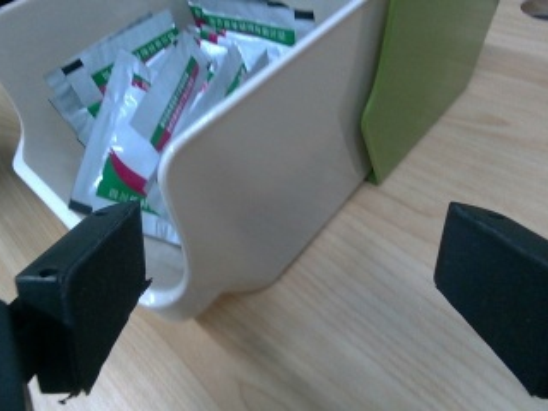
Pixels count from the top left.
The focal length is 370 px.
- How much more distant than point column 244, row 129 is point column 406, row 331?
a. 39.4 centimetres
b. 11.8 centimetres
c. 21.6 centimetres
d. 6.5 centimetres
- d
- distance camera point column 194, row 71
a. 8.6 centimetres
b. 34.7 centimetres
c. 17.3 centimetres
d. 69.6 centimetres
- c
- What's the z-distance of point column 235, row 309 from the camera?
a. 18.0 centimetres
b. 32.8 centimetres
- a
- distance from point column 235, row 309 to point column 504, row 254?
a. 7.2 centimetres
b. 12.8 centimetres
- b
- Can you tell me which is farther away, point column 504, row 254 or point column 220, row 303?
a. point column 504, row 254
b. point column 220, row 303
- b
- Compute the depth of point column 81, row 168 in camera coordinates.
a. 7.5 centimetres
b. 34.9 centimetres
c. 75.5 centimetres
d. 16.1 centimetres
- d
- Q: distance between point column 406, row 331 and point column 220, row 303?
a. 8.7 centimetres
b. 4.8 centimetres
- a
